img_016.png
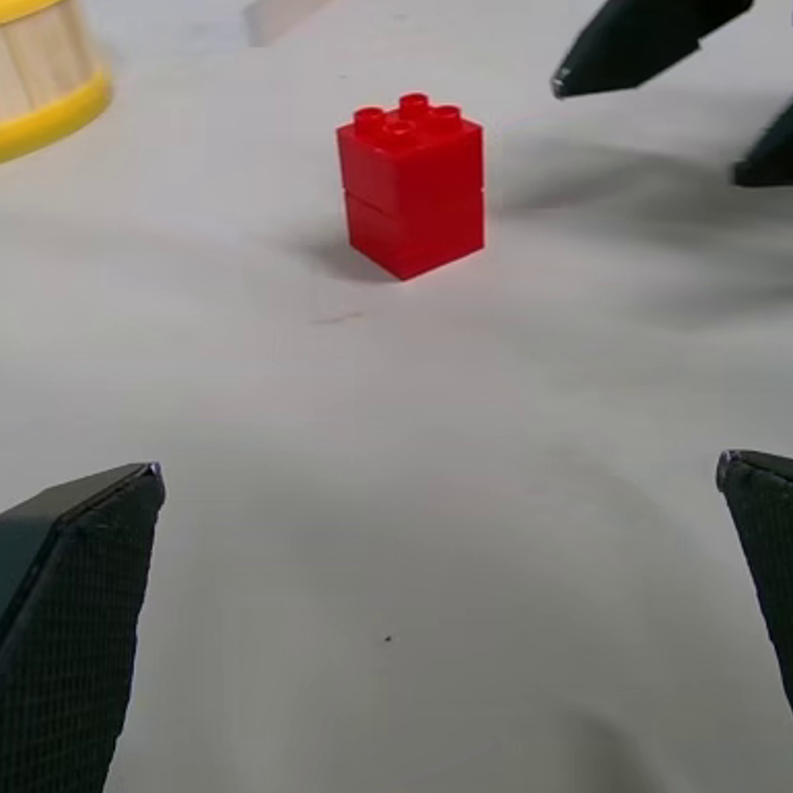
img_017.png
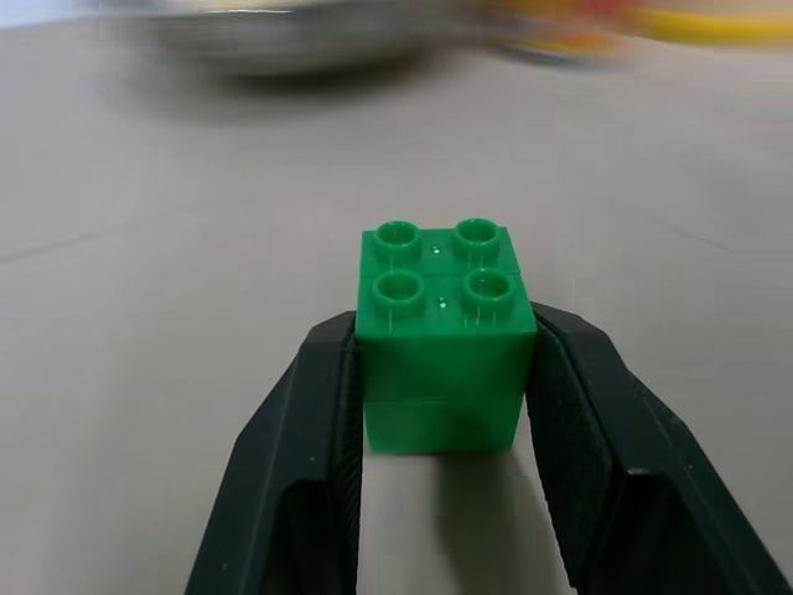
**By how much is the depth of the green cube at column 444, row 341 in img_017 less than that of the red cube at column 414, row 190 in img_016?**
0.130 metres

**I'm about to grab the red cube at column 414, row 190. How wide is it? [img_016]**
0.040 metres

